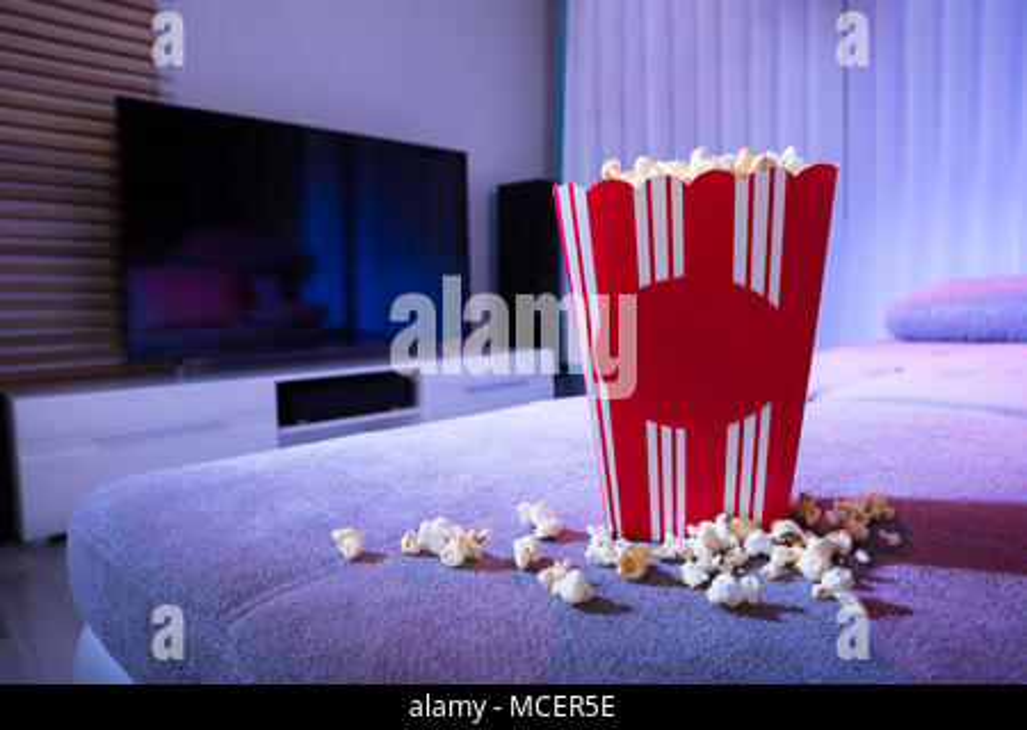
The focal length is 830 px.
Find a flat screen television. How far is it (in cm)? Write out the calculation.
Pixel: (277, 231)
Endpoints: (122, 226), (464, 236)
Size in pixels = sqrt((464 - 122)^2 + (236 - 226)^2) = 342 px
True size: about 107.0 cm
Distance = focal length * true size / size in pixels = 830 * 107.0 / 342 = 259.7 cm
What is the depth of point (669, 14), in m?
3.178
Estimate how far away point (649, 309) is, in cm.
83.4
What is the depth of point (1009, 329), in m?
1.936
